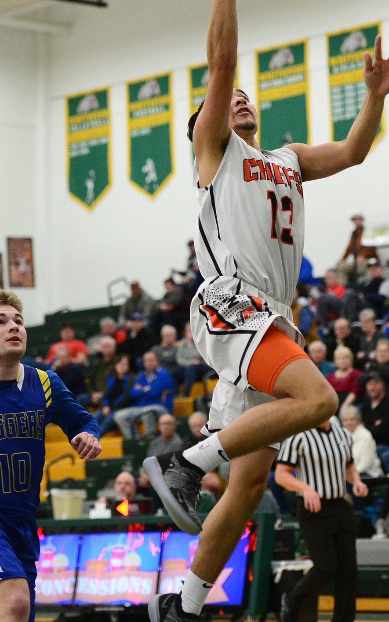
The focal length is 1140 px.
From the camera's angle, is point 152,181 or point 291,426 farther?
point 152,181

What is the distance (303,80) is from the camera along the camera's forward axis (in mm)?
21694

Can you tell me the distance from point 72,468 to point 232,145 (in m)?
12.8

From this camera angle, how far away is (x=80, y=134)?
2575 cm

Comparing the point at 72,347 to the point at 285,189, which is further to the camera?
the point at 72,347

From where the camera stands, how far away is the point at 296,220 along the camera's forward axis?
5.16 metres

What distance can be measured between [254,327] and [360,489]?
5180 mm

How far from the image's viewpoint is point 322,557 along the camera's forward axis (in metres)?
9.04

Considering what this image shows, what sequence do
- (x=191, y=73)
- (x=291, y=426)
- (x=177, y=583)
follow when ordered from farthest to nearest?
1. (x=191, y=73)
2. (x=177, y=583)
3. (x=291, y=426)

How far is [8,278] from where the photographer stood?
25.6 meters

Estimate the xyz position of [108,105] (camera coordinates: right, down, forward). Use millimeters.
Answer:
(-1915, -4583, 25211)

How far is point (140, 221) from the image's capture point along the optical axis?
2452 cm

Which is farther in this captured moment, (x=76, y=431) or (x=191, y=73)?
(x=191, y=73)

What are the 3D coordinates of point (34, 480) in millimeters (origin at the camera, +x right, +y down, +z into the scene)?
(-715, 756, 5082)

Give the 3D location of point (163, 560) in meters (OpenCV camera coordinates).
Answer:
(-0.30, 2.36, 10.80)

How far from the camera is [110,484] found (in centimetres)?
1491

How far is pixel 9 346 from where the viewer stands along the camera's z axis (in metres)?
5.07

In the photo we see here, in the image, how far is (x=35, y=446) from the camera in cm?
508

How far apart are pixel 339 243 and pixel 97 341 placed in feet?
16.0

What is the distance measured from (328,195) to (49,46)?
357 inches

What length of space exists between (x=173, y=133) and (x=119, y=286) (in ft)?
12.1

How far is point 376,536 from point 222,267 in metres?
6.93

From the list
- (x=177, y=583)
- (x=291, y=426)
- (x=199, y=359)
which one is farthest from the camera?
(x=199, y=359)
